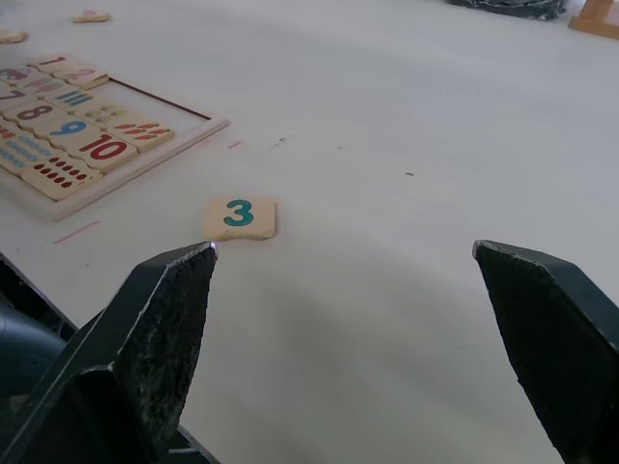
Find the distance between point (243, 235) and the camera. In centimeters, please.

It's roughly 18.2 centimeters from the lens.

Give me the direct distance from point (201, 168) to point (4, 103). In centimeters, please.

roughly 16.4 centimeters

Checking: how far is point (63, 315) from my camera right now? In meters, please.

0.151 meters.

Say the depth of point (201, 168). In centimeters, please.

Point (201, 168) sits about 22.4 centimeters away.

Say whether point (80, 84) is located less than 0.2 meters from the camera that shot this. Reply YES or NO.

NO

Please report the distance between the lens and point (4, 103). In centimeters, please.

26.2 centimeters, roughly.

